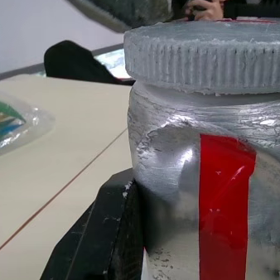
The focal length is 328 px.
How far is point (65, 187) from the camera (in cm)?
36.0
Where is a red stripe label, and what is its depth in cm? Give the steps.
Pixel: (225, 223)
Edges: (199, 240), (247, 242)
Span in the image = sqrt((247 - 199)^2 + (242 - 240)^2) = 48 px
Actual span ≈ 1.1 cm
Distance = focal length * actual span / span in the image = 328 * 1.1 / 48 = 7.5 cm
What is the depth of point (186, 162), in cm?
7.0
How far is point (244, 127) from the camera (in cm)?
6.5
